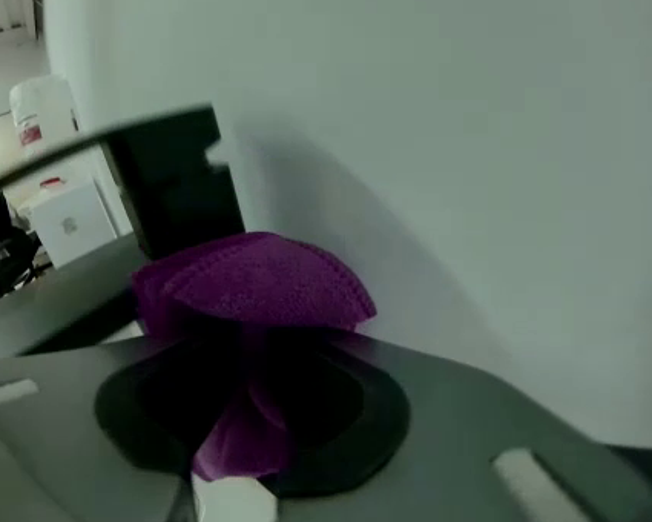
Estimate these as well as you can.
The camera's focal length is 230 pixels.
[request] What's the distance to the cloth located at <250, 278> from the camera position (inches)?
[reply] Its depth is about 3.7 in.
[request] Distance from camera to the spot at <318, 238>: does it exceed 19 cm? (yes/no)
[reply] No.
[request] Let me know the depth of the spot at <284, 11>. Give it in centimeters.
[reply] 6.8 cm, roughly.
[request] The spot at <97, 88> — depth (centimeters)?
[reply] Close to 21.7 cm.
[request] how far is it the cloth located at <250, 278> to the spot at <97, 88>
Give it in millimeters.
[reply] Approximately 514 mm.
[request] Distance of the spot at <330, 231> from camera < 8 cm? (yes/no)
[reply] No.
